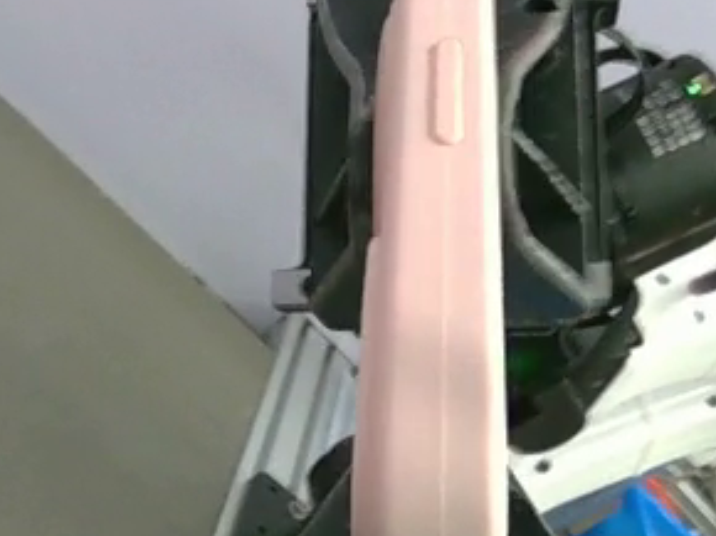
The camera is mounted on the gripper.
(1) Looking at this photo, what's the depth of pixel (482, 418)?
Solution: around 94 millimetres
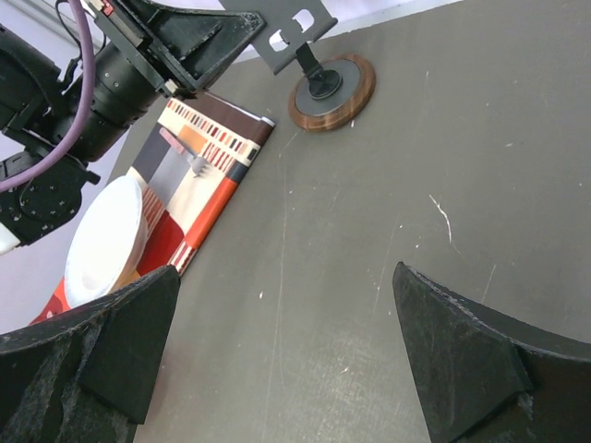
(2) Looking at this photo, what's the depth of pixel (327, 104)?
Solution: around 368 millimetres
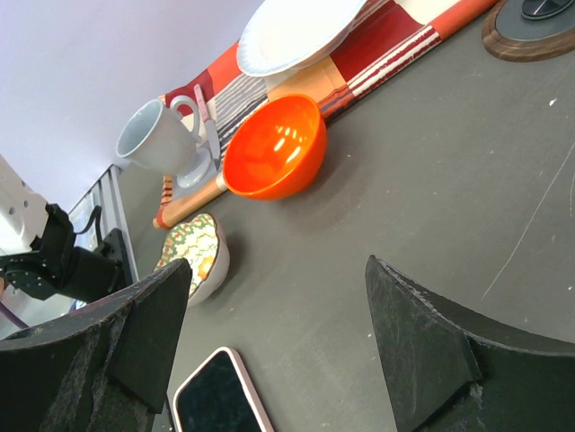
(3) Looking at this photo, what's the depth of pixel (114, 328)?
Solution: around 82 millimetres
